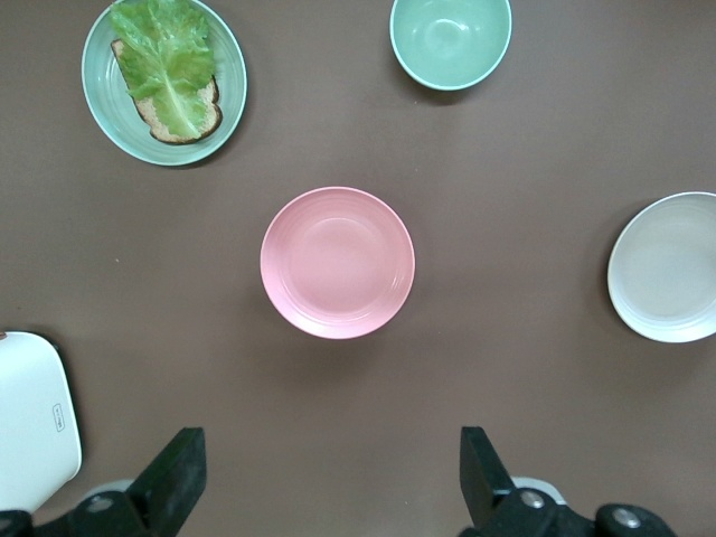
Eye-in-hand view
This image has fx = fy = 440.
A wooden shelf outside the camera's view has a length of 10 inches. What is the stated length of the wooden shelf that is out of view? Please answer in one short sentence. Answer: The wooden shelf is 10 inches long.
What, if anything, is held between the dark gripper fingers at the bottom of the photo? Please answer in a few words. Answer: Nothing at all.
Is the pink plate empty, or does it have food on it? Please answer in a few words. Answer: It is empty.
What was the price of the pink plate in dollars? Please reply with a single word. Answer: Unknown
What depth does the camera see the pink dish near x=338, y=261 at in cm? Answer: 57.7 cm.
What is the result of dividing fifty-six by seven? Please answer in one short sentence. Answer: Fifty-six divided by seven is eight.
